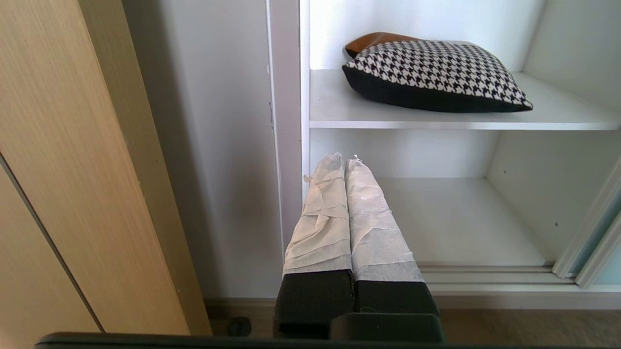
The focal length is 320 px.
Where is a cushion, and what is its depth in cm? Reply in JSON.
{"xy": [436, 72], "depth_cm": 70.7}
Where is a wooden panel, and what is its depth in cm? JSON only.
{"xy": [73, 170], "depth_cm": 30.0}
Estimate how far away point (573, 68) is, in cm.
87.3
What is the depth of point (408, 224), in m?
1.074
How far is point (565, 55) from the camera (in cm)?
89.8
